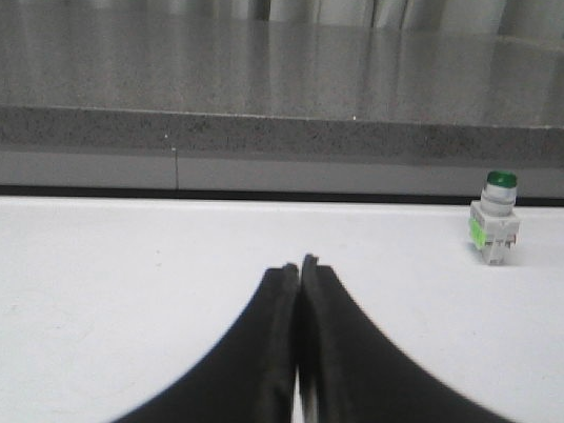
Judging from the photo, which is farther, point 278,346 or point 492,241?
point 492,241

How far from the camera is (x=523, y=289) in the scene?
432 mm

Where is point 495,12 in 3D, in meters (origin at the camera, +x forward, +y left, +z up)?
(1.090, -0.462, 0.432)

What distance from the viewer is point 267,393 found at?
7.1cm

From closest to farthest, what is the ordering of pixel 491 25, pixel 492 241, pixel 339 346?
pixel 339 346, pixel 492 241, pixel 491 25

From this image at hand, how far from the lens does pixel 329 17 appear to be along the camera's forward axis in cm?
105.9

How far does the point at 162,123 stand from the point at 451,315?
0.307 meters

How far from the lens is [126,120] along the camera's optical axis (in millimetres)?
487

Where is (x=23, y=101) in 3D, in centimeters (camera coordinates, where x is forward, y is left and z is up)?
(48.6, 24.0, 10.3)

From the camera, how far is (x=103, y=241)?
462 mm

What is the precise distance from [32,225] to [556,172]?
0.531 meters

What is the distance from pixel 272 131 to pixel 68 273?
0.714 feet

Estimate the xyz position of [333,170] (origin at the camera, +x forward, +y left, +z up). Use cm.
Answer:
(53.6, -5.3, 4.2)

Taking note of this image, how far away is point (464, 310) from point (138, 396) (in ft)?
0.803

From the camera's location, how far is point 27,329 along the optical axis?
0.363 meters

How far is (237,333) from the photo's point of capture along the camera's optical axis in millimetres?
90

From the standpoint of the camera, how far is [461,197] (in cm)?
56.2

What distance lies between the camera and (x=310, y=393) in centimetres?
9.3

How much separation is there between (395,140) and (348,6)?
2.091 feet

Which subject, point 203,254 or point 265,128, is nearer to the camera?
point 203,254

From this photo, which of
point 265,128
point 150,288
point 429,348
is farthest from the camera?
point 265,128

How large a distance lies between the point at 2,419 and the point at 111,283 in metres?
0.128

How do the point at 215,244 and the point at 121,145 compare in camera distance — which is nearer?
the point at 215,244
